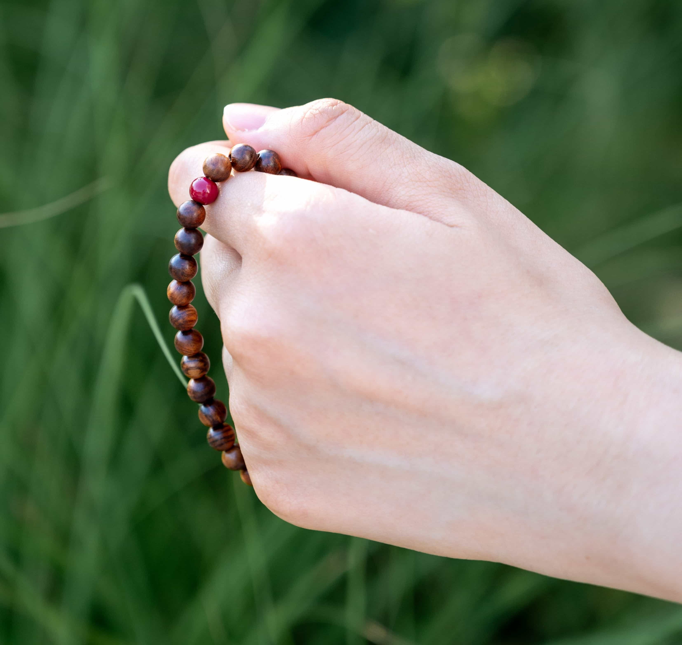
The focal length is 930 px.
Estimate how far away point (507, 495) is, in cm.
22.0
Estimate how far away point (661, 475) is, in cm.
21.2
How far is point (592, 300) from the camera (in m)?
0.231
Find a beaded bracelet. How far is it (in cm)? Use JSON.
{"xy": [188, 291], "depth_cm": 24.9}
